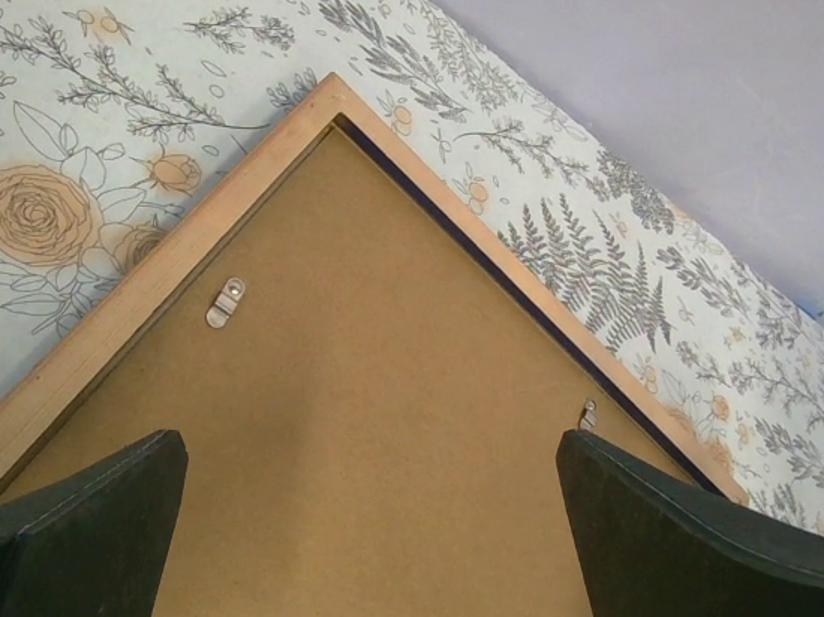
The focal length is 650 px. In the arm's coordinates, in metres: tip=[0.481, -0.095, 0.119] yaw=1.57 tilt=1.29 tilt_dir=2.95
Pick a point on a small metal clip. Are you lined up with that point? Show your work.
Small metal clip: pixel (219, 312)
Spot straight below the gripper: (226, 490)
Gap right in the picture ≈ -0.009 m
Gap up in the picture ≈ 0.065 m
Picture right, in the arm's axes = (cos(yaw), sin(yaw)) = (cos(1.57), sin(1.57)) = (0.001, 1.000)
Picture up, in the arm's axes = (-sin(yaw), cos(yaw)) = (-1.000, 0.001)
Move = gap right × picture right + gap up × picture up = -0.009 × (0.001, 1.000) + 0.065 × (-1.000, 0.001) = (-0.065, -0.009) m
New position = tip + move = (0.481, -0.095) + (-0.065, -0.009) = (0.416, -0.104) m
Length of the move = √((-0.065)² + (-0.009)²) = 0.066 m
Lined up (within 0.02 m)? 0.066 ≥ 0.02, so no
